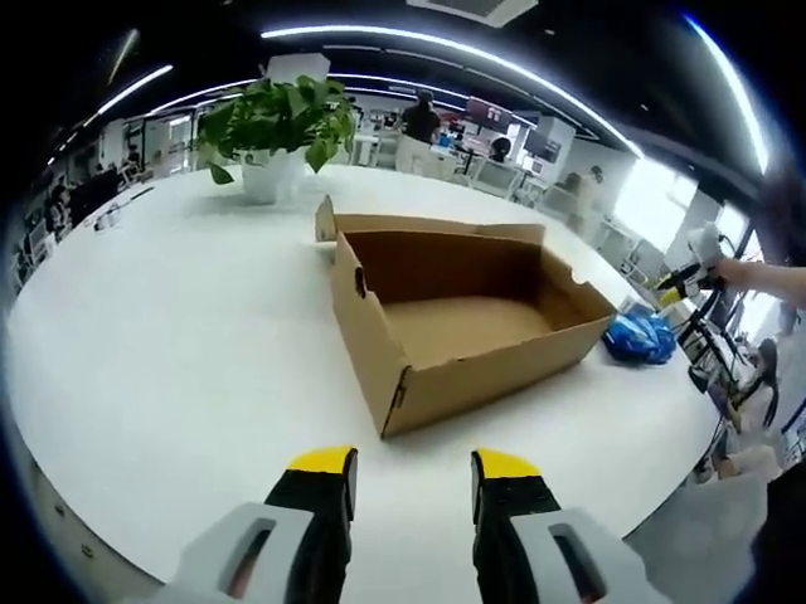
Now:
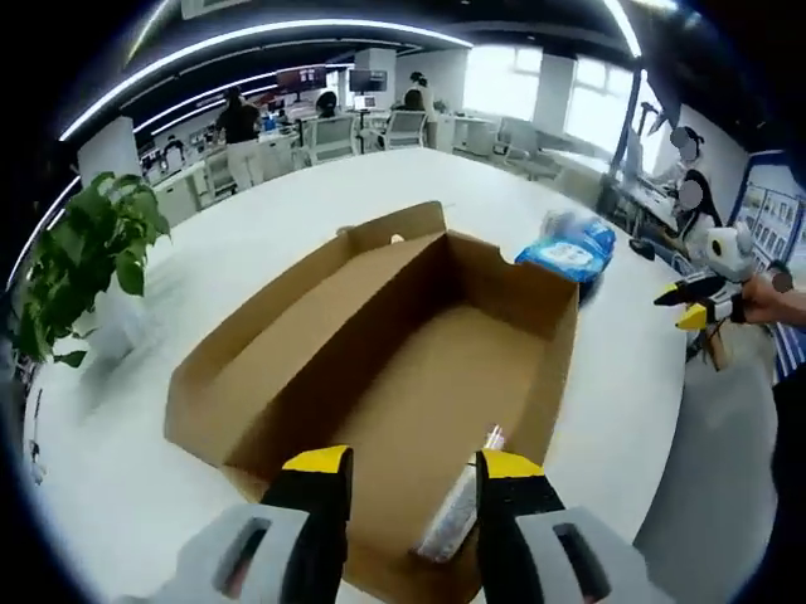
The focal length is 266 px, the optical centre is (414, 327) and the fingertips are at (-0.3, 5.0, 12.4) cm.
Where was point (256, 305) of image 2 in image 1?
[393, 218]
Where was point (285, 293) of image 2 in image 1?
[416, 227]
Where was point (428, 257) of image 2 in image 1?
[522, 250]
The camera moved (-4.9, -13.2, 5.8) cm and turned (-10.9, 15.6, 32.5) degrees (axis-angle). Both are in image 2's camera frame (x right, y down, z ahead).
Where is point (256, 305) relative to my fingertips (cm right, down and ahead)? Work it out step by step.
In image 1: (393, 218)
Lens distortion: large, but it mostly cancels out here
With the camera's turn undone = (393, 218) rotated by (10.9, -15.6, -32.5) degrees = (229, 199)
Shift in y = 199 − 305 = -106 px
Pixels from centre = 199 − 327 = -128 px
Depth = (focal length × move down − pixels from centre × move ahead) ÷ shift = (266 × (-13.2) − (-128) × 5.8) ÷ (-106) = (-3511.2 − (-742.4)) ÷ (-106) = -2768.8 ÷ (-106) = 26.1 cm
Right of the camera ≈ -17.9 cm
Down from the camera ≈ -2.5 cm
From the fingertips = (right, down, depth) − fingertips = (-17.9, -2.5, 26.1) − (-0.3, 5.0, 12.4) = (-17.6, -7.5, 13.7) cm
Between the fingers? no
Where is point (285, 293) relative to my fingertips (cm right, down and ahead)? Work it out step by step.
In image 1: (416, 227)
Lens distortion: small
With the camera's turn undone = (416, 227) rotated by (10.9, -15.6, -32.5) degrees = (262, 197)
Shift in y = 197 − 293 = -96 px
Pixels from centre = 197 − 327 = -130 px
Depth = (focal length × move down − pixels from centre × move ahead) ÷ shift = (266 × (-13.2) − (-130) × 5.8) ÷ (-96) = (-3511.2 − (-754)) ÷ (-96) = -2757.2 ÷ (-96) = 28.7 cm
Right of the camera ≈ -15.3 cm
Down from the camera ≈ -4.0 cm
From the fingertips = (right, down, depth) − fingertips = (-15.3, -4.0, 28.7) − (-0.3, 5.0, 12.4) = (-15.0, -9.0, 16.3) cm
Between the fingers? no
